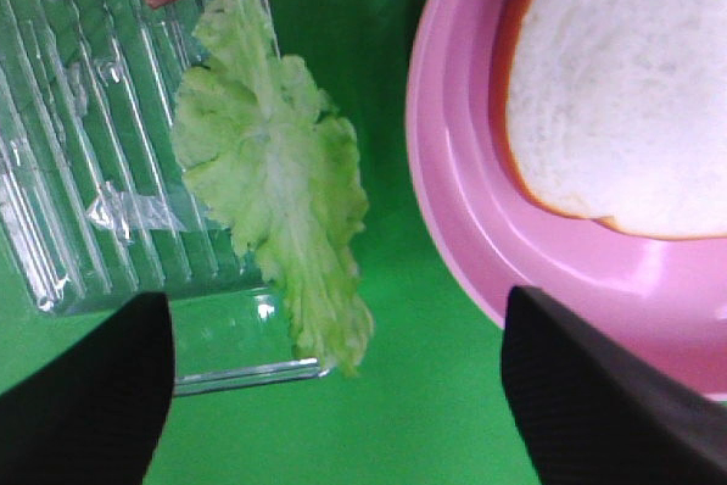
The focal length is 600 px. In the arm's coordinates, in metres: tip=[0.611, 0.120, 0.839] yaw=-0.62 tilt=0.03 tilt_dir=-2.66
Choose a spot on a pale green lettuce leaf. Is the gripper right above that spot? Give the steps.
Pale green lettuce leaf: at (228, 134)
Where the gripper would land: (334, 275)
Error right in the image ~ -0.036 m
Error up in the image ~ 0.009 m
Image right, in the arm's axes = (cos(yaw), sin(yaw)) = (cos(-0.62), sin(-0.62)) = (0.814, -0.581)
Image up, in the arm's axes = (-sin(yaw), cos(yaw)) = (0.581, 0.814)
Move = error right * image right + error up * image up = -0.036 * (0.814, -0.581) + 0.009 * (0.581, 0.814) = (-0.024, 0.028) m
Target = tip + move = (0.611, 0.120) + (-0.024, 0.028) = (0.587, 0.148) m
Length of the move = sqrt((-0.024)**2 + 0.028**2) = 0.037 m
Lined up (within 0.02 m)? 0.037 >= 0.02, so no
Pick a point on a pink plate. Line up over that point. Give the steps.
Pink plate: at (655, 293)
Where the gripper would land: (334, 275)
Error right in the image ~ 0.120 m
Error up in the image ~ -0.048 m
Image right, in the arm's axes = (cos(yaw), sin(yaw)) = (cos(-0.62), sin(-0.62)) = (0.814, -0.581)
Image up, in the arm's axes = (-sin(yaw), cos(yaw)) = (0.581, 0.814)
Move = error right * image right + error up * image up = 0.120 * (0.814, -0.581) + (-0.048) * (0.581, 0.814) = (0.070, -0.109) m
Target = tip + move = (0.611, 0.120) + (0.070, -0.109) = (0.681, 0.011) m
Length of the move = sqrt(0.070**2 + (-0.109)**2) = 0.130 m
Lined up to begin with (within 0.02 m)? 0.130 >= 0.02, so no
